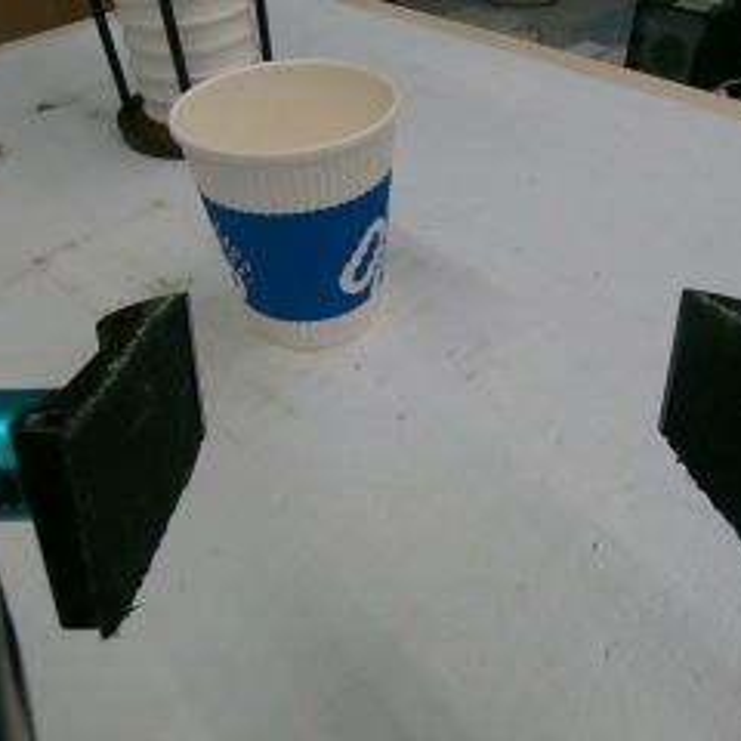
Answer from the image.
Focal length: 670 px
How wide is the single cup from the gripper's point of view, in metres? -> 0.06m.
What is the longest dimension of the single cup, in metres? -> 0.11m.
Camera distance of the single cup, in metres? -> 0.22m.
